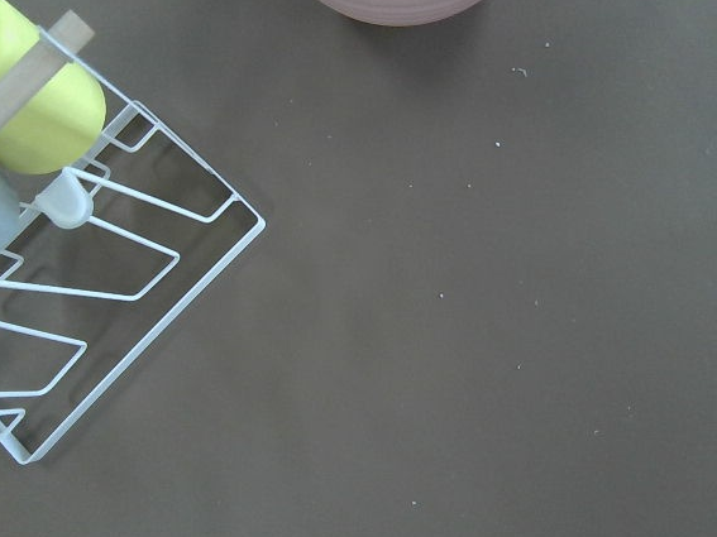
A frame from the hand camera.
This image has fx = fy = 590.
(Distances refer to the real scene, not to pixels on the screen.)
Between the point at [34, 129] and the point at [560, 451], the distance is 0.357 m.
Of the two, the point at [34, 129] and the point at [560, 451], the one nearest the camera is the point at [34, 129].
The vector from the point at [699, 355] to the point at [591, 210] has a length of 0.112 m.
